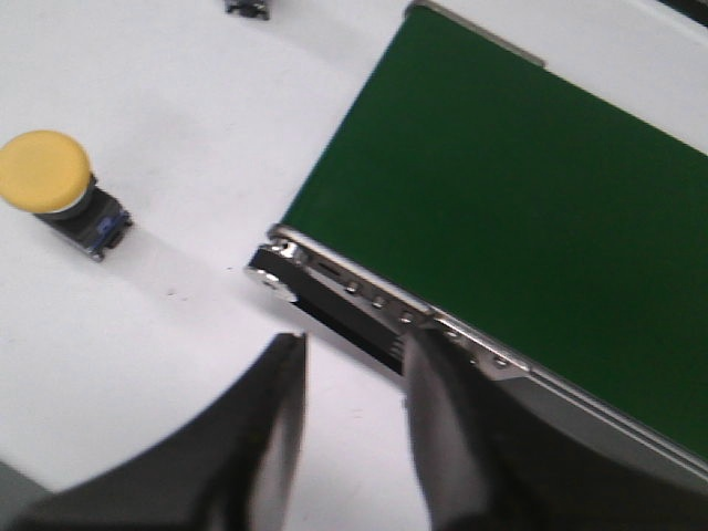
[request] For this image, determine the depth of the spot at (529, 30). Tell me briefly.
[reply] The spot at (529, 30) is at a depth of 0.393 m.
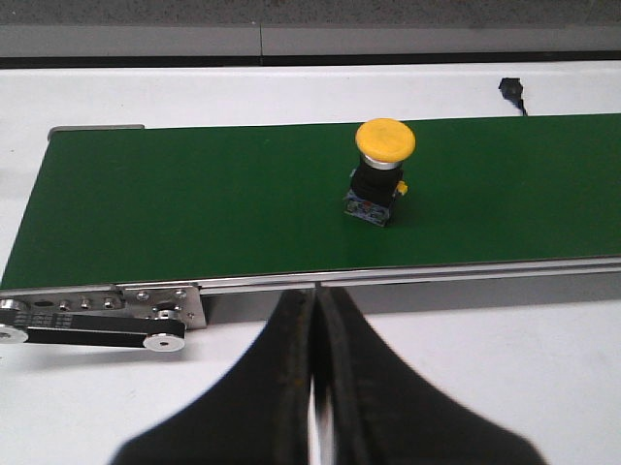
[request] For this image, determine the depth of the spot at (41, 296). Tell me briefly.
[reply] The spot at (41, 296) is at a depth of 0.313 m.
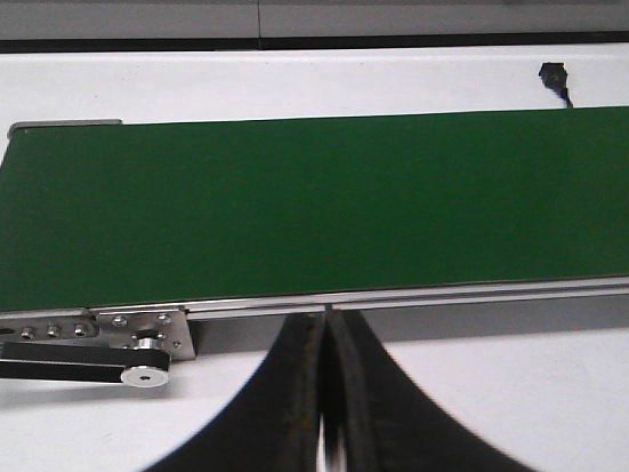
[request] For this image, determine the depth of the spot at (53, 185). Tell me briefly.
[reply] The spot at (53, 185) is at a depth of 0.373 m.
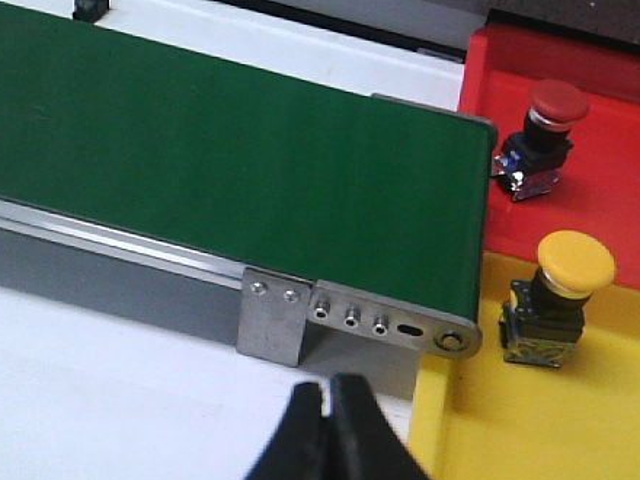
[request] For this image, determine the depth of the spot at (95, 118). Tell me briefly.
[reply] The spot at (95, 118) is at a depth of 0.384 m.
